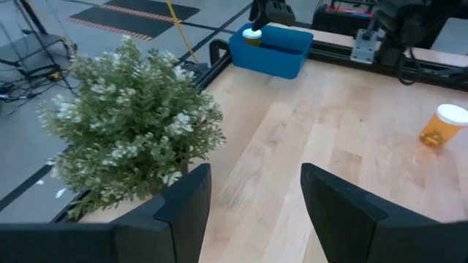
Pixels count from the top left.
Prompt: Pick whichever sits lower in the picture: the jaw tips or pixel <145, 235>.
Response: Pixel <145, 235>.

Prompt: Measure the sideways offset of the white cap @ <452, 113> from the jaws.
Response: Right by 336 mm.

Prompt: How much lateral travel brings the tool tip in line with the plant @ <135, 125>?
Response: Left by 105 mm.

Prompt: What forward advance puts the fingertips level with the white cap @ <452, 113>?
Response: About 269 mm.

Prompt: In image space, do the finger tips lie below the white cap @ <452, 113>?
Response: Yes.

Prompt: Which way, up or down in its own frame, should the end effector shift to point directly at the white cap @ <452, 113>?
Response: Down.

